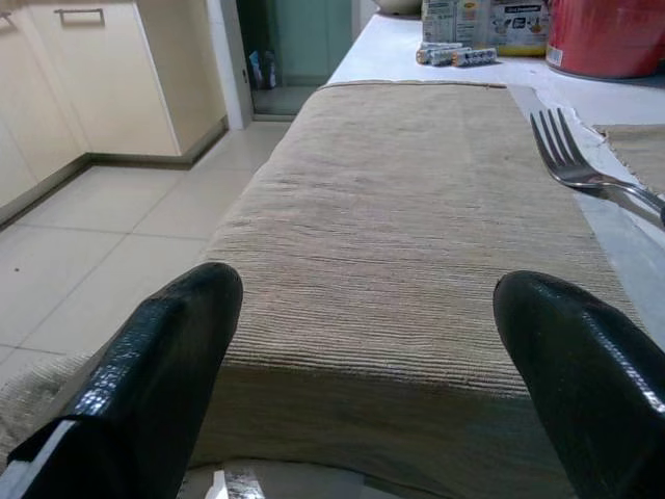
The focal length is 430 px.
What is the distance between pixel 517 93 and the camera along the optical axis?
1.160ft

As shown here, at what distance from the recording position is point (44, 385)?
180mm

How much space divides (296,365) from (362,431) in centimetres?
4.0

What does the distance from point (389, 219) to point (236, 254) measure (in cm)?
7.5

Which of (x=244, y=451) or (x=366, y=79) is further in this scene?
(x=366, y=79)

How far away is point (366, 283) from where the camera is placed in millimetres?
171

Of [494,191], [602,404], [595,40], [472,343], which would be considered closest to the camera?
[602,404]

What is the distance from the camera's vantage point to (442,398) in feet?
0.453

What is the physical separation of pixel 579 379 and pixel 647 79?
418 millimetres

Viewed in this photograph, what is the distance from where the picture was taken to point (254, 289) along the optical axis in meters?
0.171

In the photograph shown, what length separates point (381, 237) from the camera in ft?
0.641

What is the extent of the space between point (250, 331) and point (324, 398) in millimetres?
36

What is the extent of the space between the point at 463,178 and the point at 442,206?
0.111 ft

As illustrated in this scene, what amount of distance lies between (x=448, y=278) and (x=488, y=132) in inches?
6.29

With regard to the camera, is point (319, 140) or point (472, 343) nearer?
point (472, 343)

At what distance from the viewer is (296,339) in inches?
5.89

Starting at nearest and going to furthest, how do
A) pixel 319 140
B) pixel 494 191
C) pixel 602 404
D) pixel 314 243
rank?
pixel 602 404
pixel 314 243
pixel 494 191
pixel 319 140

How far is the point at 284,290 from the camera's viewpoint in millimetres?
170

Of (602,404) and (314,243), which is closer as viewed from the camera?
(602,404)

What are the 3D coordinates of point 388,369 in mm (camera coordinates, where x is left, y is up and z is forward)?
(-17, -41, 140)

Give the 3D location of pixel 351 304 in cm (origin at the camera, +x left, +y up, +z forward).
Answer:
(-0.6, -2.2, 16.2)

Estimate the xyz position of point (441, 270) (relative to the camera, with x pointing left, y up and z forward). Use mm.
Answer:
(-44, -9, 175)

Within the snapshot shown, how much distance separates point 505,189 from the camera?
22.6cm
